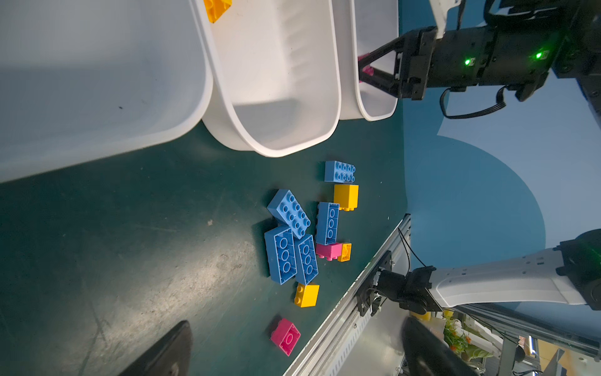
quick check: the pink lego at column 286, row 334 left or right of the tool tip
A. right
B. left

B

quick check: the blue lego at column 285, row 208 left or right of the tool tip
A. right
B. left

B

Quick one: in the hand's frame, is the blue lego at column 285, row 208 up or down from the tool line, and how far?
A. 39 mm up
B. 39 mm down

B

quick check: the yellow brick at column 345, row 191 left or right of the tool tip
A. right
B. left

A

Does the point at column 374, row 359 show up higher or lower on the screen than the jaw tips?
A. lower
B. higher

A

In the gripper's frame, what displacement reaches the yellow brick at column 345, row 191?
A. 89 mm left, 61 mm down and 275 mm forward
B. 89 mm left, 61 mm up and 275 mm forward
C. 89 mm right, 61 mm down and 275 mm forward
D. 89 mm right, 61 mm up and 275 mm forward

C

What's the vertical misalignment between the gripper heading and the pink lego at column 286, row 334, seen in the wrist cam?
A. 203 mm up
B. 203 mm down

B

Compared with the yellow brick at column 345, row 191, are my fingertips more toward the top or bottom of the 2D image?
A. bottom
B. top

A

